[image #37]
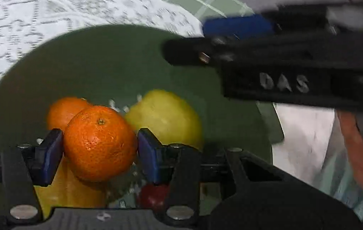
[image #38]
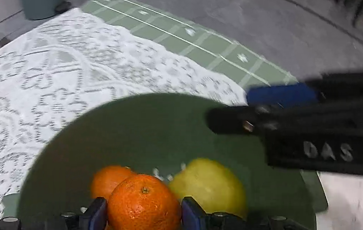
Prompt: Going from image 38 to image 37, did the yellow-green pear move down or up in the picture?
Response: Up.

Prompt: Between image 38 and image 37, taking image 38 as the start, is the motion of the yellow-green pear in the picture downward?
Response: No.

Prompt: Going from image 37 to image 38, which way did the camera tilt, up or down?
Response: Up.

